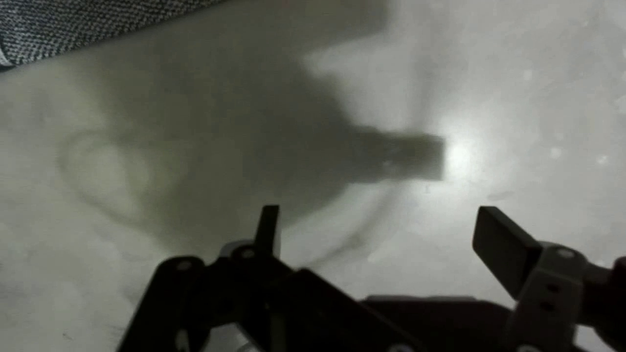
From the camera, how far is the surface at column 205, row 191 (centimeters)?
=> 27.0 cm.
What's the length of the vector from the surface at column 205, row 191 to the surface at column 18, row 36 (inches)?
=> 6.2 in.
